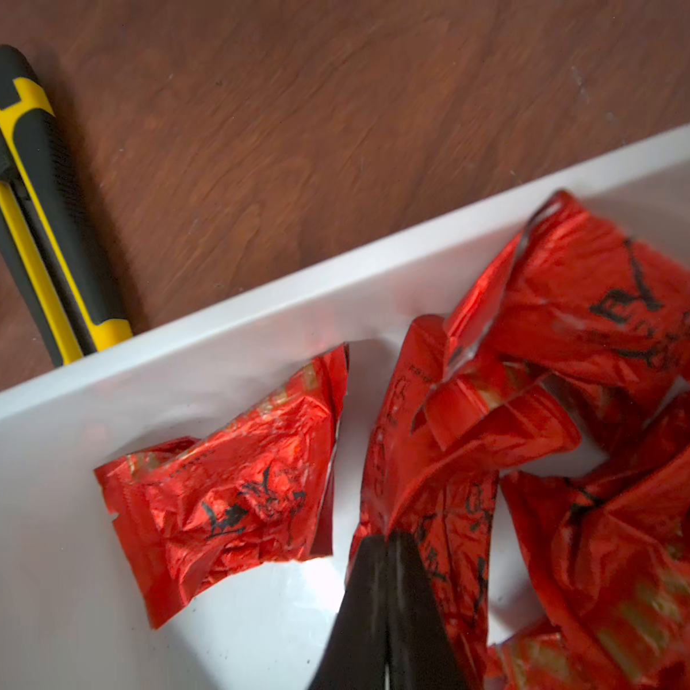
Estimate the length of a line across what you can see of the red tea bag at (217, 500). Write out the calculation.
Real span ≈ 7.4 cm
Opposite edges: (120, 542), (334, 450)
Apparent span = √((334 − 120)² + (542 − 450)²) = 233 px
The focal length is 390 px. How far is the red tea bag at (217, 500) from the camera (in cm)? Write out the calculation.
Distance from the camera = focal length × real span ÷ apparent span = 390 × 7.4 ÷ 233 = 12.4 cm
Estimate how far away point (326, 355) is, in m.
0.121
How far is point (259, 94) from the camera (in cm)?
14.4
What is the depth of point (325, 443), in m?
0.116
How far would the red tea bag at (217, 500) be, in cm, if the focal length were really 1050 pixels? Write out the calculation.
Distance from the camera = focal length × real span ÷ apparent span = 1050 × 7.4 ÷ 233 = 33.3 cm
